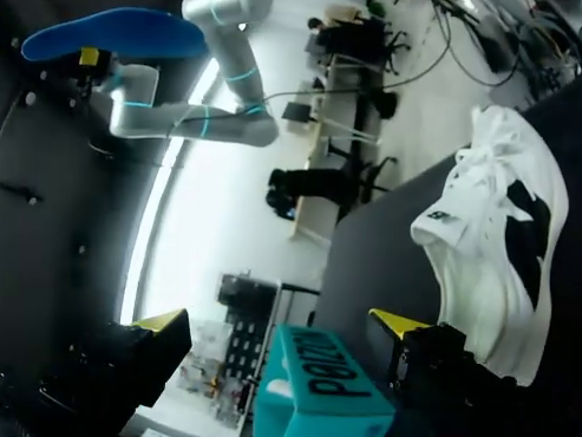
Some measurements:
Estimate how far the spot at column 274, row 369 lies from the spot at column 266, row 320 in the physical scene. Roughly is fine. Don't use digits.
two hundred seventeen centimetres
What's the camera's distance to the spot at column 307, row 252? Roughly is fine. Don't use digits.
three hundred twenty-two centimetres
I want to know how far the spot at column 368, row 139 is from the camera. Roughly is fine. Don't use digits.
two hundred ninety-two centimetres
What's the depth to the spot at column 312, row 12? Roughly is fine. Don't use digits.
three hundred seventy-seven centimetres
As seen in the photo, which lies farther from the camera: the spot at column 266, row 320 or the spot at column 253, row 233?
the spot at column 253, row 233
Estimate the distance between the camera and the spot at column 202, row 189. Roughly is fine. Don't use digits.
three hundred twenty-four centimetres
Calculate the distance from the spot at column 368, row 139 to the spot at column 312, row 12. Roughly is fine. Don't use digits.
three hundred thirty-three centimetres
